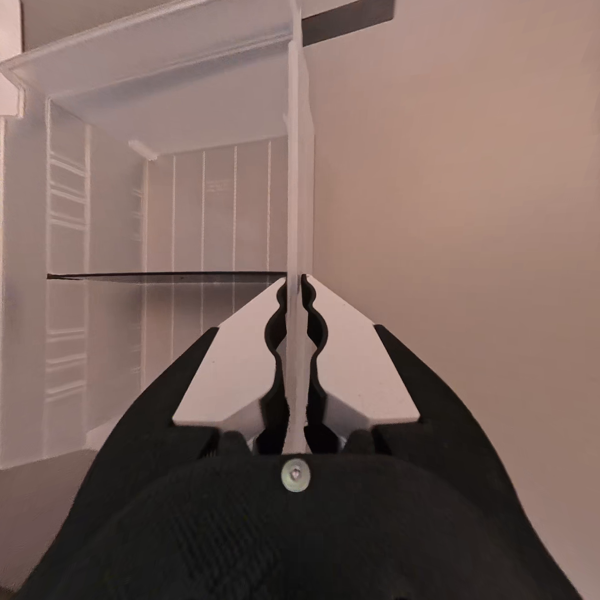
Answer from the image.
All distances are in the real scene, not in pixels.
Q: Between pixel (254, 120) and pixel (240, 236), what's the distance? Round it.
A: Roughly 4 in
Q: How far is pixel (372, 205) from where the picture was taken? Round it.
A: Roughly 8 in
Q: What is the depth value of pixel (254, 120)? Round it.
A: Roughly 8 in
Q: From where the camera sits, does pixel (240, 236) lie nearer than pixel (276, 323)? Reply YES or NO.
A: NO
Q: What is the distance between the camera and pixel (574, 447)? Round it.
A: Roughly 7 in
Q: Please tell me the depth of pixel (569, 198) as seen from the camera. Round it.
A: Roughly 7 in
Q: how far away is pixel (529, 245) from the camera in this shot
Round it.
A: Roughly 7 in
